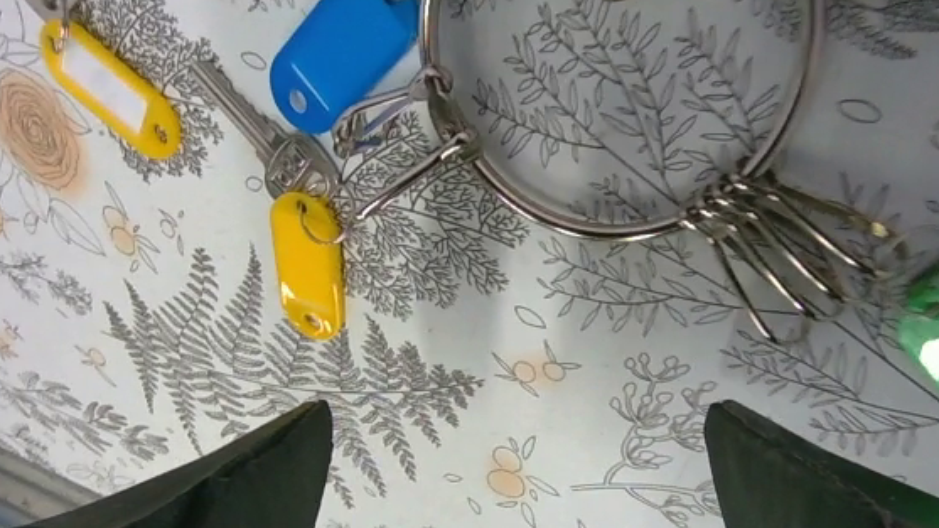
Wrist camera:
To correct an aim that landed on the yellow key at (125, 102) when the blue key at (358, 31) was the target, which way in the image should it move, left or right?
right
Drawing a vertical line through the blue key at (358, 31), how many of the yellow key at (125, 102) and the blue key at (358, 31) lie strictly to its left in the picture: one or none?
one
